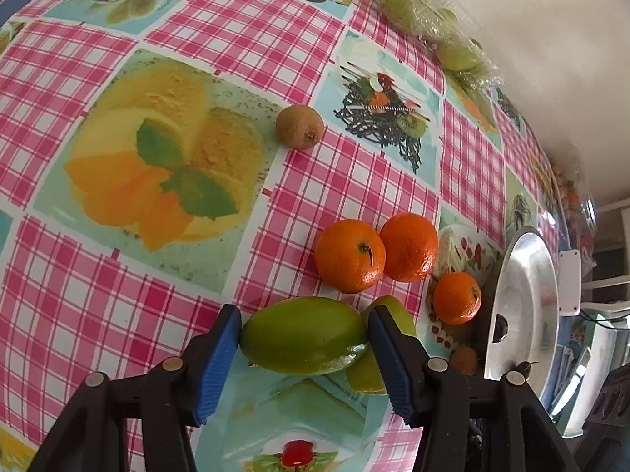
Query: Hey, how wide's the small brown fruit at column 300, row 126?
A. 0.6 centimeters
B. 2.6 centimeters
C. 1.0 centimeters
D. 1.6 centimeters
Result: B
